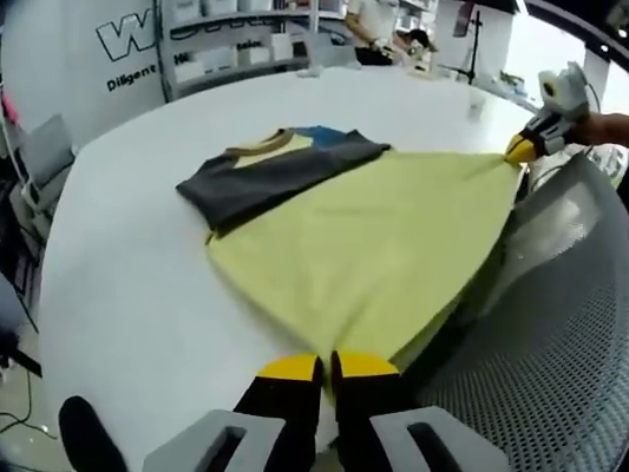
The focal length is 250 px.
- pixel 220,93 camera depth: 83 cm
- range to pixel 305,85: 85 cm
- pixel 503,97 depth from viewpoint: 217 cm
